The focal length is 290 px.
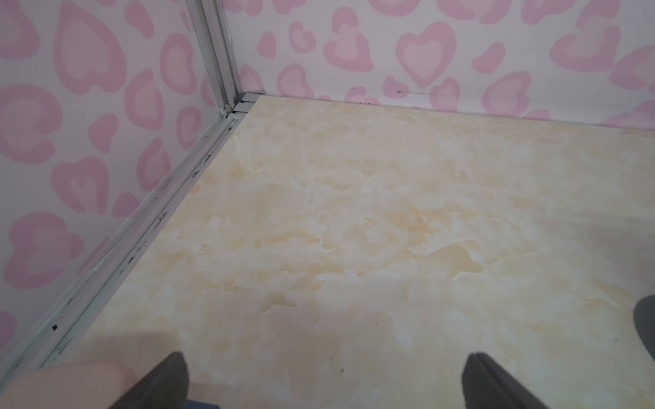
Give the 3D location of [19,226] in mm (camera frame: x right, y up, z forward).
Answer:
(-258, -17, 242)

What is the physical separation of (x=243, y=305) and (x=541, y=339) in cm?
21.1

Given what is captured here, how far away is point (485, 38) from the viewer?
1.167 ft

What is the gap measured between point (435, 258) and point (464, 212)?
0.062 meters

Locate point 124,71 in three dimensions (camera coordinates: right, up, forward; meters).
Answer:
(-0.220, 0.135, 0.313)

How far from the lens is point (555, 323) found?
20.7 centimetres

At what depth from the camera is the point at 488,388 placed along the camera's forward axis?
0.271ft

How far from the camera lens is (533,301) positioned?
218 mm

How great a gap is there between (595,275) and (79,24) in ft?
1.586

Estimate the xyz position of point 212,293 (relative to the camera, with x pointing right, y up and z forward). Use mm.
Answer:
(-91, -66, 230)

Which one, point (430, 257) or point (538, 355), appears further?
point (430, 257)

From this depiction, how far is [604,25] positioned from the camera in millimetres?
322

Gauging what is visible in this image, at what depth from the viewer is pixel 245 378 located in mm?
190

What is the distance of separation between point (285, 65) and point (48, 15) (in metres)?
0.264

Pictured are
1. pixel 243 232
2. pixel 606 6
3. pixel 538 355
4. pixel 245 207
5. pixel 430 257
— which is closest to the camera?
pixel 538 355

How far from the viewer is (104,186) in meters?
0.309

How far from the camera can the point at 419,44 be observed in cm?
37.6

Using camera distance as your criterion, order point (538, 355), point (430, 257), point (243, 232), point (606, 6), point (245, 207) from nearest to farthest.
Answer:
1. point (538, 355)
2. point (430, 257)
3. point (243, 232)
4. point (245, 207)
5. point (606, 6)

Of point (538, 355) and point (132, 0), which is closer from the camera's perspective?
point (538, 355)

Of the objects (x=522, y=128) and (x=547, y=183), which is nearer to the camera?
(x=547, y=183)

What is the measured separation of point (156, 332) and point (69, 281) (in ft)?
0.505

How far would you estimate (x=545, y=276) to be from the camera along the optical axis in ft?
0.758

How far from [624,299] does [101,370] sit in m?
0.346
